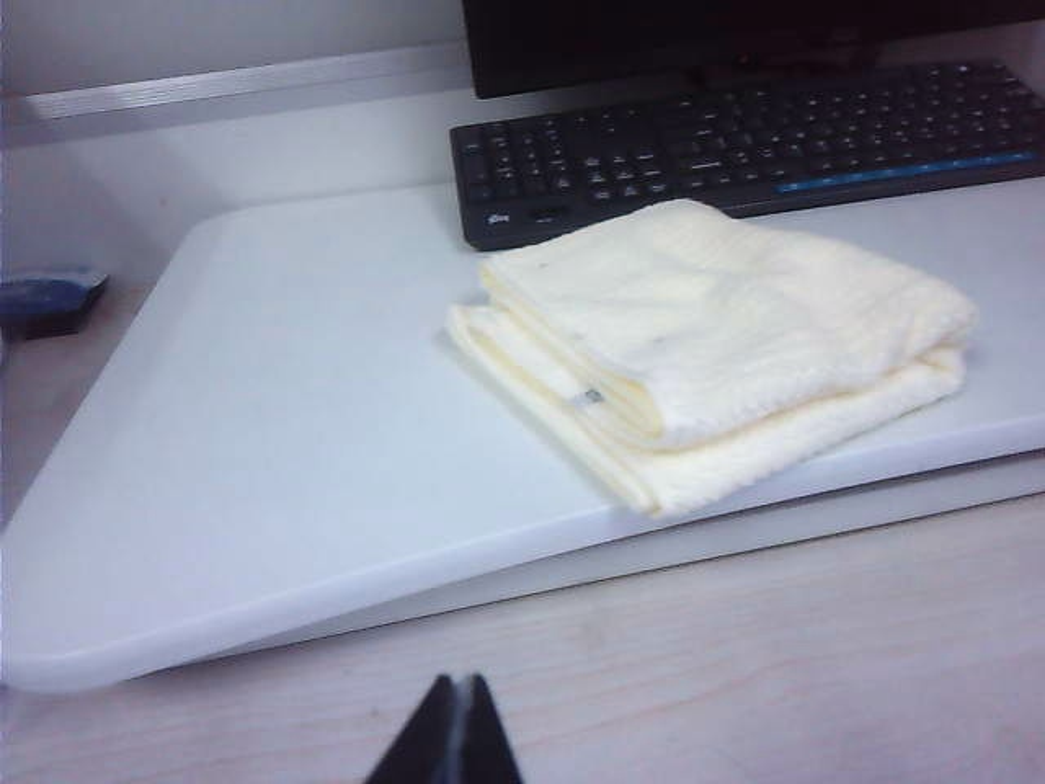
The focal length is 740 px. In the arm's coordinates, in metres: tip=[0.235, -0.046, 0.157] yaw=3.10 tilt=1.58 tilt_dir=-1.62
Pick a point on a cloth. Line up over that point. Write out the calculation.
Cloth: pixel (694, 347)
Spot straight below the gripper: below the picture
Gap right in the picture ≈ 0.066 m
Gap up in the picture ≈ 0.196 m
Picture right, in the arm's axes = (cos(yaw), sin(yaw)) = (cos(3.10), sin(3.10)) = (-0.999, 0.042)
Picture up, in the arm's axes = (-sin(yaw), cos(yaw)) = (-0.042, -0.999)
Move = gap right × picture right + gap up × picture up = 0.066 × (-0.999, 0.042) + 0.196 × (-0.042, -0.999) = (-0.074, -0.193) m
Target = tip + move = (0.235, -0.046) + (-0.074, -0.193) = (0.161, -0.239) m
Length of the move = √((-0.074)² + (-0.193)²) = 0.207 m
Already lined up (within 0.02 m)? 0.207 ≥ 0.02, so no
